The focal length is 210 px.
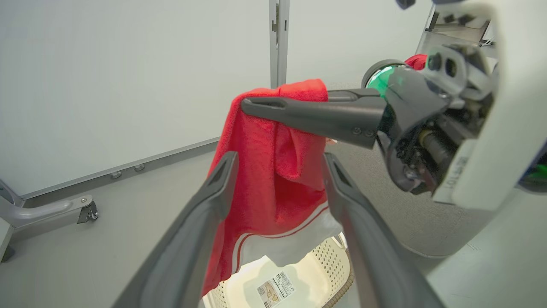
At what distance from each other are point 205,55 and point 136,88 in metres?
0.245

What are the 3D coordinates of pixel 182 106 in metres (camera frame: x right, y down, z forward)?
(-0.335, -0.146, 0.762)

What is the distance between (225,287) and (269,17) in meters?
0.856

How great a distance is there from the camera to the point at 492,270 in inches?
21.85

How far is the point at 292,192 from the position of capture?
169 millimetres

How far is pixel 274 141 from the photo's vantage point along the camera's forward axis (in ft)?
0.452

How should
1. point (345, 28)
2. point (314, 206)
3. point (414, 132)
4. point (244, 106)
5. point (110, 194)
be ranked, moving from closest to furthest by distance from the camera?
point (414, 132) → point (244, 106) → point (314, 206) → point (110, 194) → point (345, 28)

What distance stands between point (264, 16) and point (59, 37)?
1.962 ft

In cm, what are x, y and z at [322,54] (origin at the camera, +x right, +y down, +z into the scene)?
(21.9, -41.9, 95.1)

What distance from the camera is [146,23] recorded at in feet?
1.912

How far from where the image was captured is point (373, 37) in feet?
3.458

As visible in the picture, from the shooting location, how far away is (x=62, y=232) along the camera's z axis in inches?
24.75

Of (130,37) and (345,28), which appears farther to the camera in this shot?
(345,28)

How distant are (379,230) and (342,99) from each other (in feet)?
0.259

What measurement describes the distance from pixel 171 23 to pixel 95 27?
0.638 feet

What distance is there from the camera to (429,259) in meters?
0.586

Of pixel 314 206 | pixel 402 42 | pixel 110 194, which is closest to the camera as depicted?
pixel 314 206

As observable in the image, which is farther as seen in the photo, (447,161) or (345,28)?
(345,28)

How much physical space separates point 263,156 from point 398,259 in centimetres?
9.7

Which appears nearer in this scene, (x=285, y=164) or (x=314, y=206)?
(x=285, y=164)

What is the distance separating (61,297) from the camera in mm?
492

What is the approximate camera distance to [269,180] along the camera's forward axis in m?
0.148

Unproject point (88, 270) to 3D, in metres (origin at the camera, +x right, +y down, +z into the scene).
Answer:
(-0.516, 0.347, 0.548)
